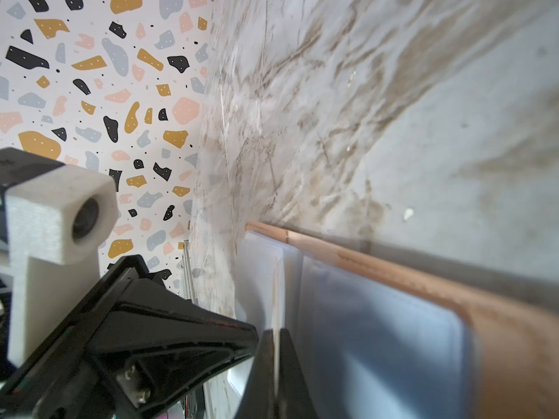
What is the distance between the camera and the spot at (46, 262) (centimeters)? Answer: 10.0 cm.
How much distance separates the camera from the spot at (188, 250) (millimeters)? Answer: The depth is 565 mm.
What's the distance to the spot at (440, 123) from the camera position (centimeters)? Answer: 6.6 cm, roughly.
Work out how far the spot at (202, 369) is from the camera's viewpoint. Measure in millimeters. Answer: The camera is 134 mm from the spot at (202, 369).
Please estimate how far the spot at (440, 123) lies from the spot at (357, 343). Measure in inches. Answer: Close to 2.7 in.
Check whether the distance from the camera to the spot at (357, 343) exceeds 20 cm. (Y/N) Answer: N
